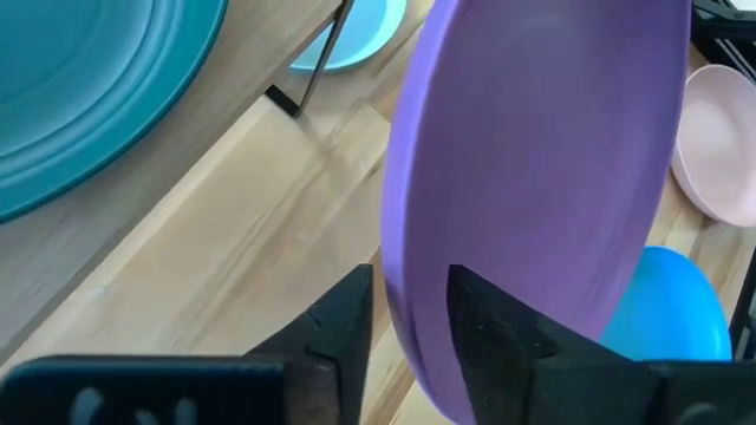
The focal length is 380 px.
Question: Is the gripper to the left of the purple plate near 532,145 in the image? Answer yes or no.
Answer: yes

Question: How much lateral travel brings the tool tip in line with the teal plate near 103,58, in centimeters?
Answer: left by 9.8 cm

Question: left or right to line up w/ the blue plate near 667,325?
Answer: right

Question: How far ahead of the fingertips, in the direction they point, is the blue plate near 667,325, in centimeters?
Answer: 24.4 cm

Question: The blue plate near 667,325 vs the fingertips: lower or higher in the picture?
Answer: lower

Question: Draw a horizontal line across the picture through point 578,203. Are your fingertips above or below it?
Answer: below

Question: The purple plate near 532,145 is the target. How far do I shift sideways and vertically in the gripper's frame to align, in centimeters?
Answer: right by 4.8 cm, then up by 3.1 cm

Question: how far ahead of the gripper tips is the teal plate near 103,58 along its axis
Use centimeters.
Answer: 3.3 cm

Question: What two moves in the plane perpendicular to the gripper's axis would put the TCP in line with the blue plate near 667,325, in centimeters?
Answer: right by 29.5 cm, then down by 19.1 cm

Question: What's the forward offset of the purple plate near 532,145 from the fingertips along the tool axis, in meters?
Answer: 0.051 m

